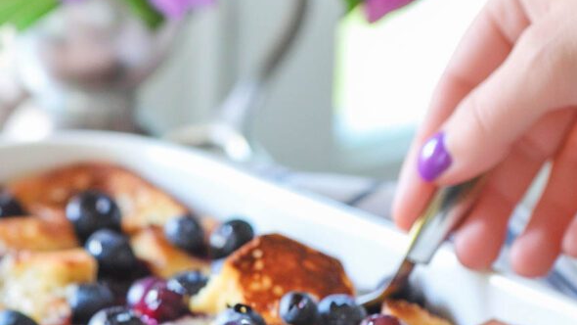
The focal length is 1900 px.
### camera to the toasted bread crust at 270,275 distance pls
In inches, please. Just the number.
21.9

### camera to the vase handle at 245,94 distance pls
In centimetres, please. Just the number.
77.2

